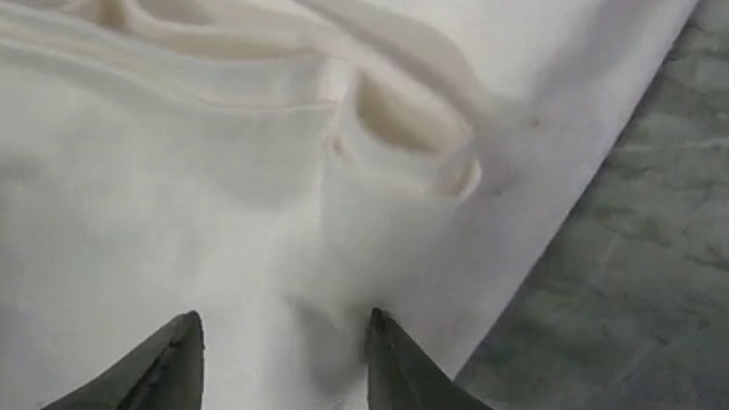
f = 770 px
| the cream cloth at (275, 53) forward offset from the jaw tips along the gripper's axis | 4.3 cm |
